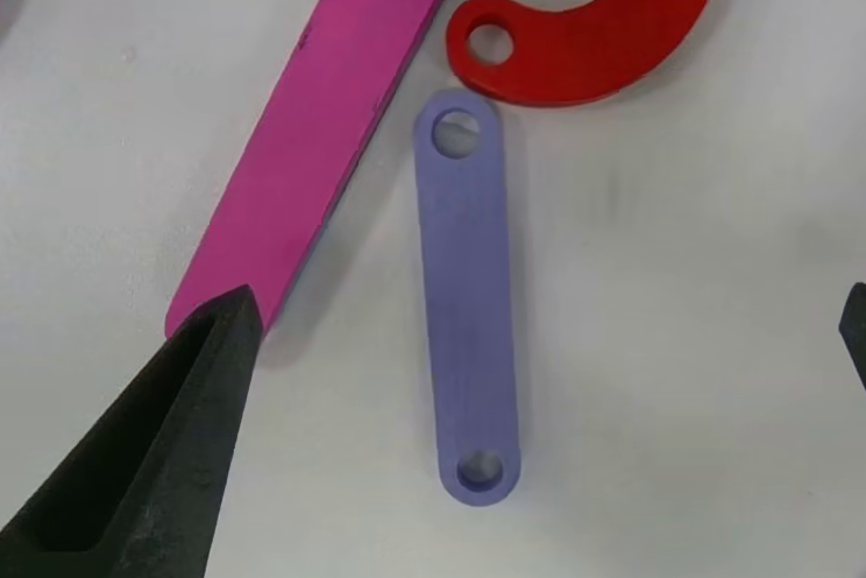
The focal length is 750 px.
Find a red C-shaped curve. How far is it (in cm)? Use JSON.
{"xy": [600, 30], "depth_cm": 15.2}
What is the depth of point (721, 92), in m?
0.16
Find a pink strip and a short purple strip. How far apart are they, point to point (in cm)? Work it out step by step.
Pink strip: pixel (323, 126), depth ≈ 15.0 cm
Short purple strip: pixel (466, 300), depth ≈ 16.1 cm
Difference across the image ≈ 4.4 cm
Depth difference = 16.1 - 15.0 = 1.1 cm
Total distance = sqrt(difference across the image^2 + depth difference^2) = sqrt(4.4^2 + 1.1^2) = 4.5 cm
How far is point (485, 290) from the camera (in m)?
0.16
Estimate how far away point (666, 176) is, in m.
0.16
